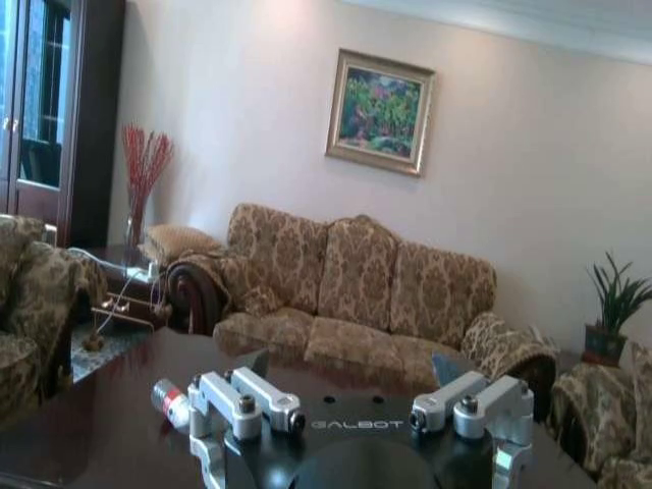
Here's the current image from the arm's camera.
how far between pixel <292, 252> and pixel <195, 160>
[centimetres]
114.2 cm
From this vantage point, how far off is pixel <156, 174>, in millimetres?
2836 mm
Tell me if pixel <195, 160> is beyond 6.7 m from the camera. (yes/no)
no
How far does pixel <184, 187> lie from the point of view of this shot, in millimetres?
2949 mm
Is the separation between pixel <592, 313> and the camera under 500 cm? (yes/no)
yes
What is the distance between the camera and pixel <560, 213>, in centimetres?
283.3 cm
